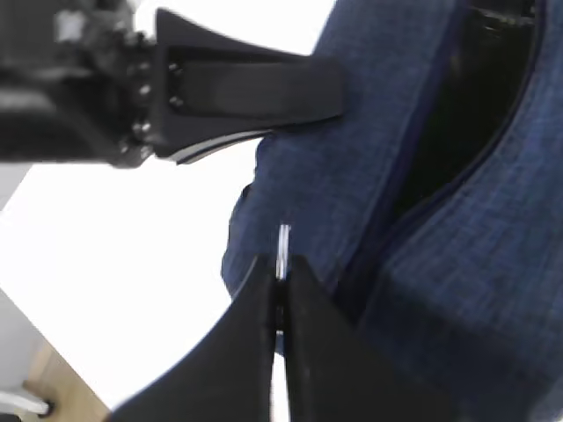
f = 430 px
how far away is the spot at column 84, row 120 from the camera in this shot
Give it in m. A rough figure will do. 0.18
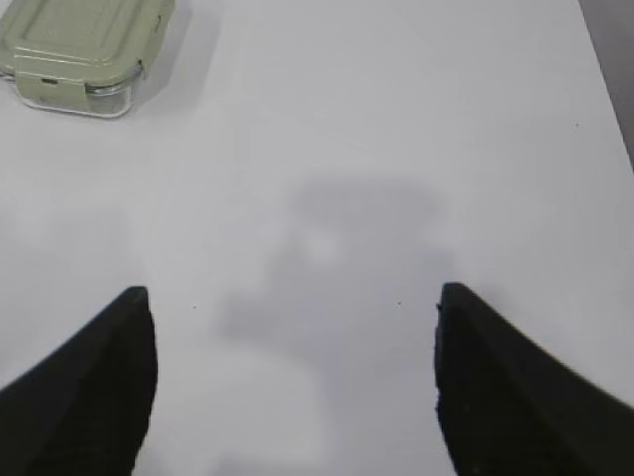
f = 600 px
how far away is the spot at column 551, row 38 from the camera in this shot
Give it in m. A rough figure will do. 0.54
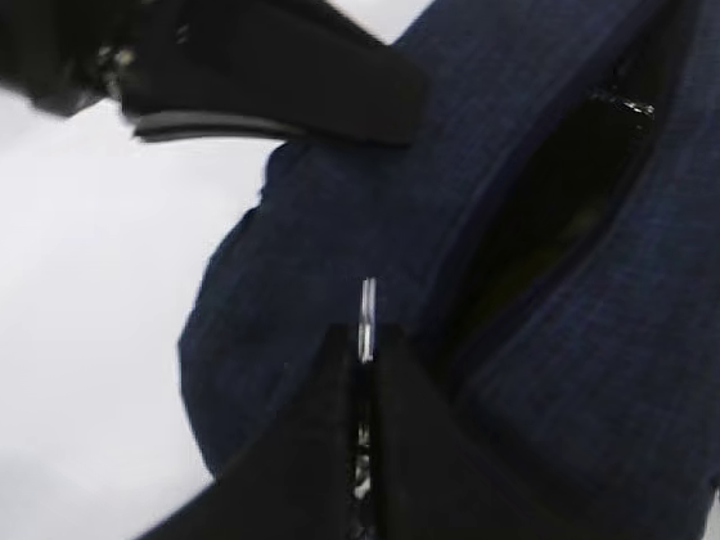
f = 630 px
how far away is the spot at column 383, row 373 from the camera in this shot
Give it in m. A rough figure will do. 0.10
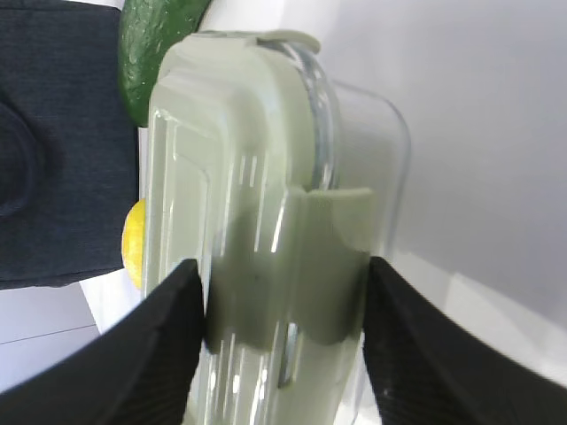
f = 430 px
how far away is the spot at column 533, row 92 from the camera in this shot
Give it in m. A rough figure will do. 0.10
